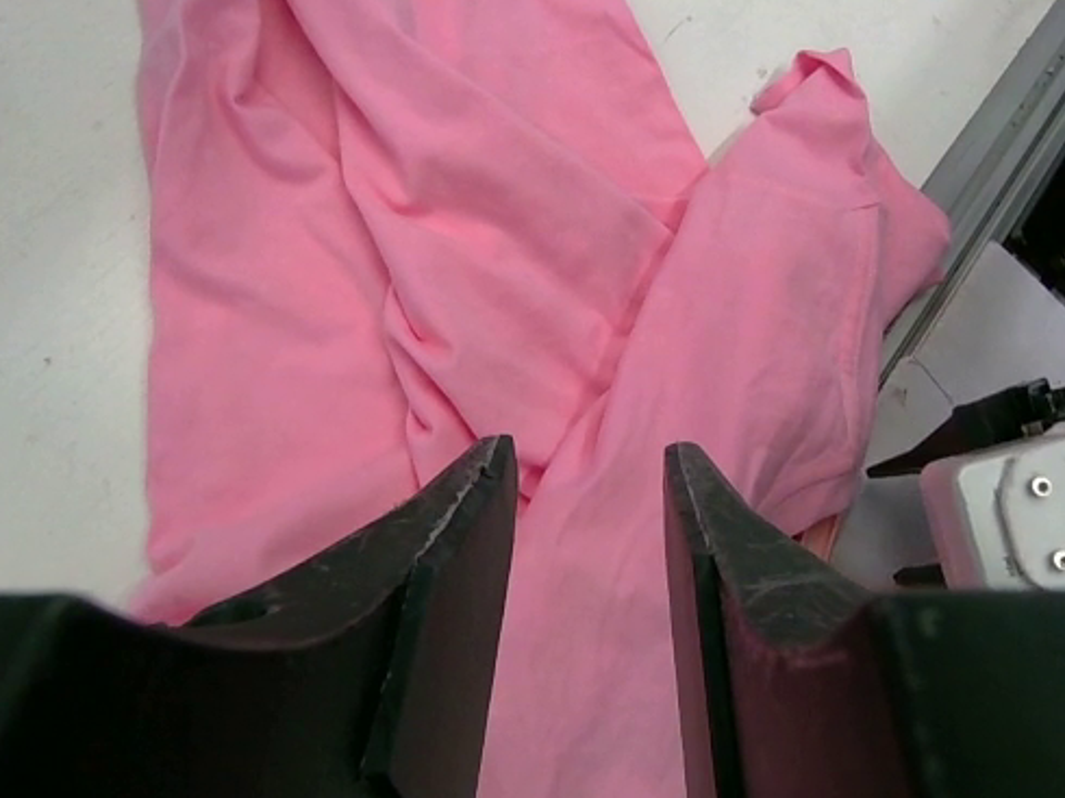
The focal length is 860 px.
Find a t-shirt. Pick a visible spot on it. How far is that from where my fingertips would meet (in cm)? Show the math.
Where the fingertips would meet: pixel (587, 458), depth ≈ 14.9 cm
T-shirt: pixel (483, 225), depth ≈ 38.1 cm
Forward = object depth − fingertip depth = 38.1 − 14.9 = 23.2 cm
Right of the fingertips ≈ -5.5 cm
Down from the fingertips ≈ -7.8 cm
Straight-line distance = √(forward² + right² + down²) = √(23.2² + (-5.5)² + (-7.8)²) = 25.1 cm
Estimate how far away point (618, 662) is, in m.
0.339
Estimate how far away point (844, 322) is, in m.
0.399
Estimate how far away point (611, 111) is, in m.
0.425
